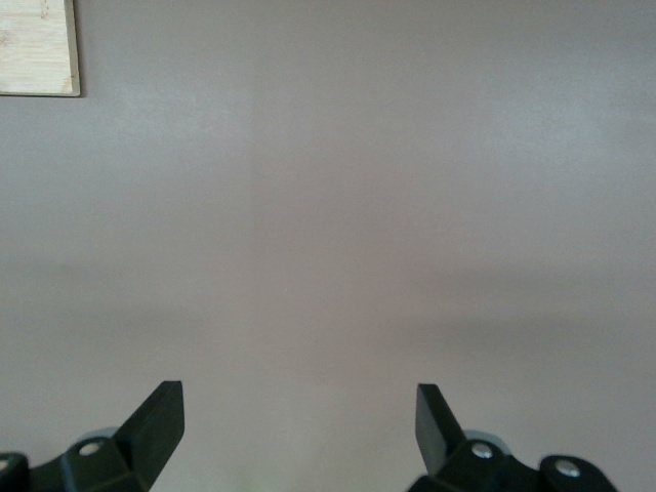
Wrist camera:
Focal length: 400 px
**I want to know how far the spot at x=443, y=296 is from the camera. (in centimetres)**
I'd estimate 56.6 cm.

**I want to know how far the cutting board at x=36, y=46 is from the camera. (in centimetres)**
I'd estimate 51.3 cm.

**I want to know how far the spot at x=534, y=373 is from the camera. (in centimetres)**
I'd estimate 58.5 cm.

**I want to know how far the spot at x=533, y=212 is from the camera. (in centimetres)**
I'd estimate 54.1 cm.

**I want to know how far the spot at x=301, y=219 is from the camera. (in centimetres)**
I'd estimate 55.1 cm.

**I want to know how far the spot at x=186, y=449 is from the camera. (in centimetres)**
I'd estimate 62.3 cm.

